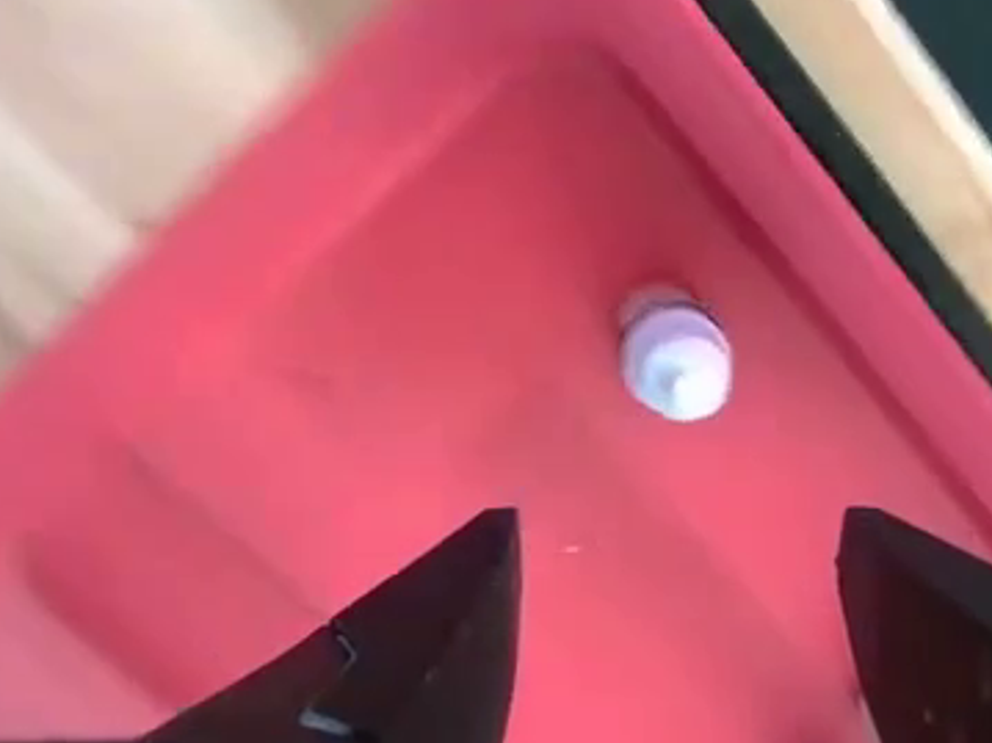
remaining stroke from fingertips to the small white-capped dropper bottle at pixel <672, 357> ... 3.9 cm
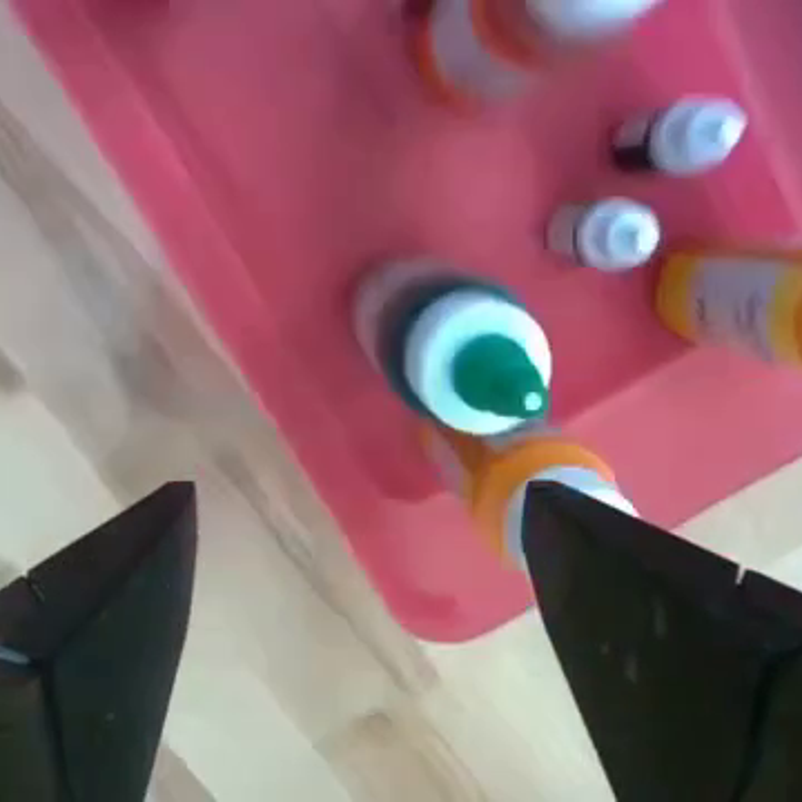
remaining stroke from fingertips to the green-tipped bottle at pixel <473, 362> ... 3.8 cm
